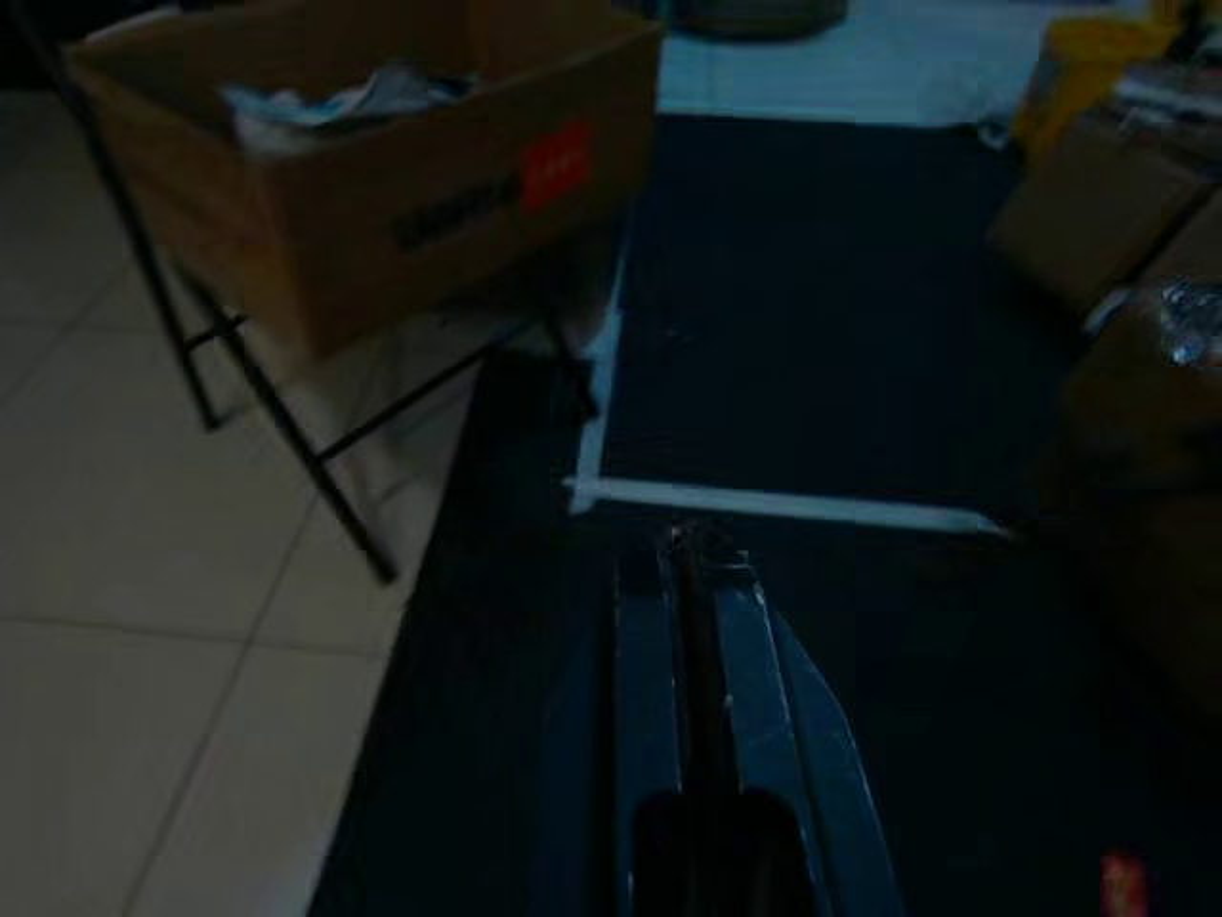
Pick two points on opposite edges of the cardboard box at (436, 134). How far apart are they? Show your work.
Physical span: about 51.0 cm
Edges: (145, 216), (655, 73)
Apparent span = sqrt((655 - 145)^2 + (216 - 73)^2) = 530 px
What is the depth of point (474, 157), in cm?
67.4
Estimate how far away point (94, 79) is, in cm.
63.9
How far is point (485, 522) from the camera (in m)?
1.036
